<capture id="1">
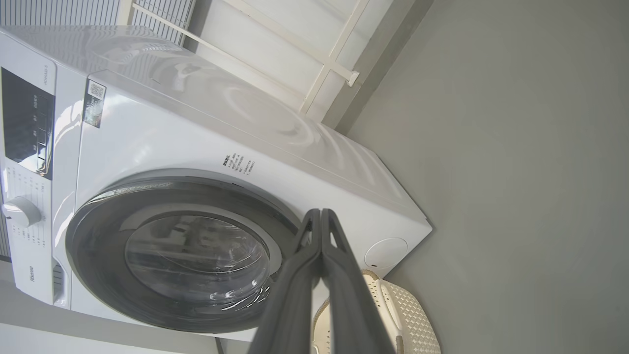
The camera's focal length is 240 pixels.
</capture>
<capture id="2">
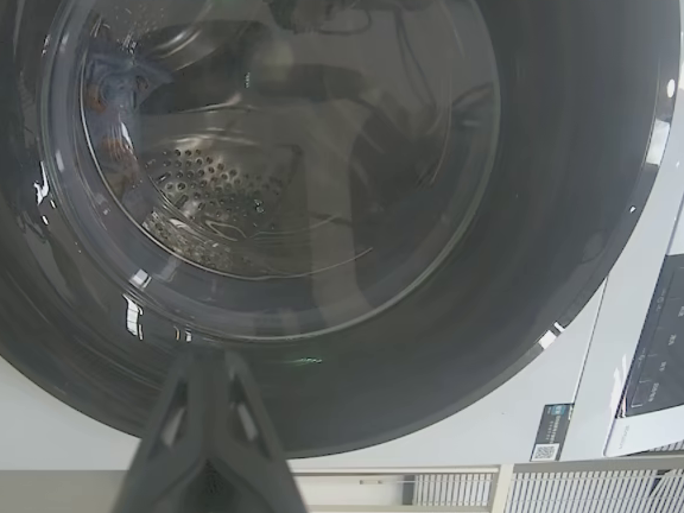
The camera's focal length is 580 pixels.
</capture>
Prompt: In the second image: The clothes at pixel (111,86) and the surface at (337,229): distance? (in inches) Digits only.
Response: 7.4

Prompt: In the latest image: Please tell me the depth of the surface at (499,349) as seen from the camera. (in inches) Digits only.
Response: 17.2

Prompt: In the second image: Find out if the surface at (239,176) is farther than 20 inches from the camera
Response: no

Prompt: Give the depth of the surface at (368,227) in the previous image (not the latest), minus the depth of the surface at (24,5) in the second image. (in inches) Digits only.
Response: 8.0

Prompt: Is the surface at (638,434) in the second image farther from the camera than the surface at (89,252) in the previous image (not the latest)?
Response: yes

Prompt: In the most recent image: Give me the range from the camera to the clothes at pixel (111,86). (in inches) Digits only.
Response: 14.9

